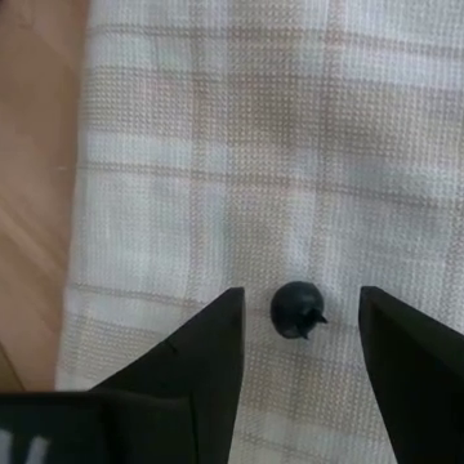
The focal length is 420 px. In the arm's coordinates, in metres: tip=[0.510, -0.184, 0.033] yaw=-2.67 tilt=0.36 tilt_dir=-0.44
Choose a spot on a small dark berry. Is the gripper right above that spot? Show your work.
Small dark berry: pixel (297, 311)
Spot straight below the gripper: (310, 301)
Error right in the image: about -0.004 m
Error up in the image: about -0.003 m
Image right, in the arm's axes = (cos(yaw), sin(yaw)) = (cos(-2.67), sin(-2.67)) = (-0.891, -0.454)
Image up, in the arm's axes = (-sin(yaw), cos(yaw)) = (0.454, -0.891)
Move = error right * image right + error up * image up = -0.004 * (-0.891, -0.454) + (-0.003) * (0.454, -0.891) = (0.002, 0.004) m
Target = tip + move = (0.510, -0.184) + (0.002, 0.004) = (0.512, -0.180) m
Length of the move = sqrt(0.002^2 + 0.004^2) = 0.004 m
Lined up (within 0.02 m)? 0.004 < 0.02, so yes
